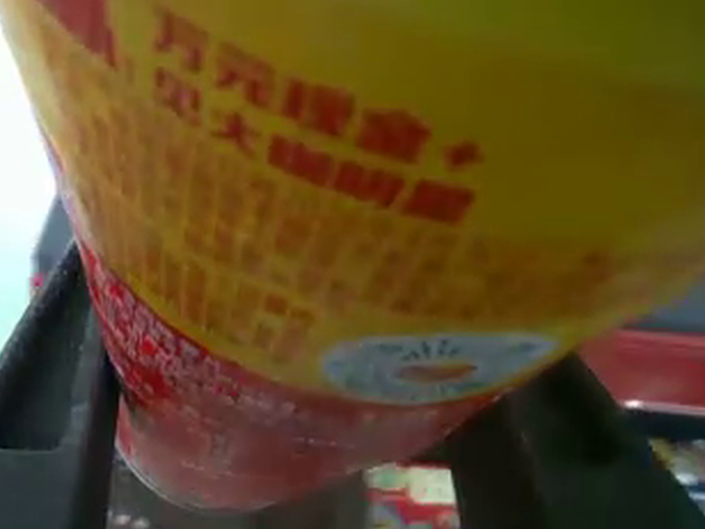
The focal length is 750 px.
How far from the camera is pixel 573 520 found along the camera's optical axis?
7.6cm

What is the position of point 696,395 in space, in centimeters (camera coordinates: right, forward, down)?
(15.8, 38.6, 6.1)

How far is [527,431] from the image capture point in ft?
0.28

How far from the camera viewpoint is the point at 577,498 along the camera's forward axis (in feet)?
0.26

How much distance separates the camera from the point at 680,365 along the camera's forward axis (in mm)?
378

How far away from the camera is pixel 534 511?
7.9 cm

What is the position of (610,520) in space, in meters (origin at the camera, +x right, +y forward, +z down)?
(0.024, 0.077, 0.024)

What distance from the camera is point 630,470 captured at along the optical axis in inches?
3.24

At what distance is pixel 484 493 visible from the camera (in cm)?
9.2

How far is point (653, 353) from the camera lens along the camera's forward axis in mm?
374

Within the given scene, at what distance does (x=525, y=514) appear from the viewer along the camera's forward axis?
0.08m
